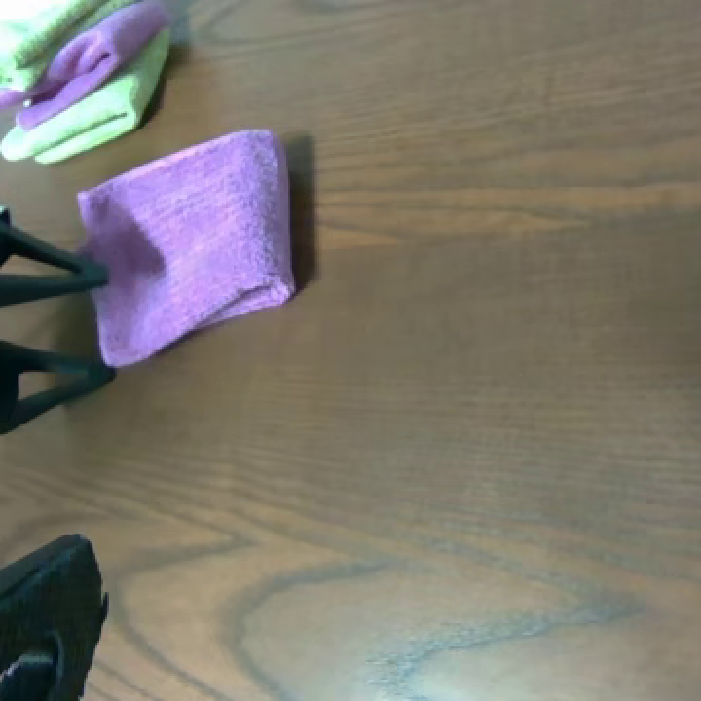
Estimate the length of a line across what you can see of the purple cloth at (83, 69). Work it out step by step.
Real span ~ 4.1 cm
Edge pixels: (67, 44), (95, 88)
Span in the image = sqrt((95 - 67)**2 + (88 - 44)**2) = 52 px
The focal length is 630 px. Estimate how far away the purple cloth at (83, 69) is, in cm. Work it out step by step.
Distance from the camera = focal length * real span / span in the image = 630 * 4.1 / 52 = 49.7 cm
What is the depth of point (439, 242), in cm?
35.7
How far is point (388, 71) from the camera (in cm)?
43.3
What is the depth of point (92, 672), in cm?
35.4
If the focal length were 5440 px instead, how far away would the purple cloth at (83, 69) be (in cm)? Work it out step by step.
Distance from the camera = focal length * real span / span in the image = 5440 * 4.1 / 52 = 428.9 cm
